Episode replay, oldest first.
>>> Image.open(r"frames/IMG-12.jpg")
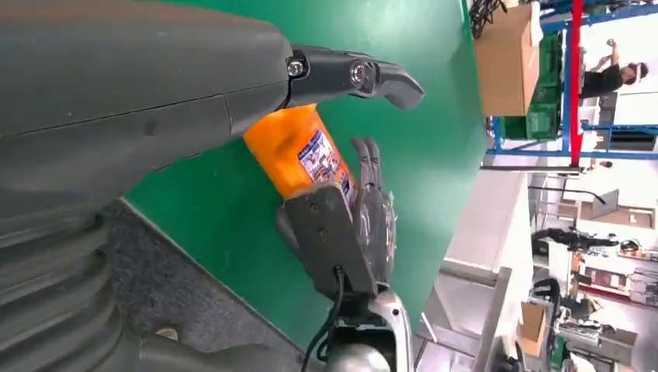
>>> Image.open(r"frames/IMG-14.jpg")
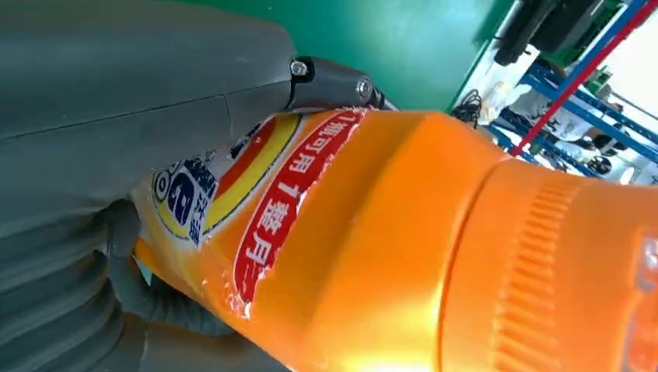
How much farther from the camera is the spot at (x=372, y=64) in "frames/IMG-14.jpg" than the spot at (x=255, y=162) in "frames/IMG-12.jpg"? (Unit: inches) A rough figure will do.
4in.

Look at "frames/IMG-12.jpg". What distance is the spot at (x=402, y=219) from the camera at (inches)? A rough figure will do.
~25in.

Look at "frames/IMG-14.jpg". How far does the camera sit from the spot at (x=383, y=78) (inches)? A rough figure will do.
~20in.

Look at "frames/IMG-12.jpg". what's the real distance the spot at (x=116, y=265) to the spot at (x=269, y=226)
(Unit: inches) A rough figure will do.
~33in.

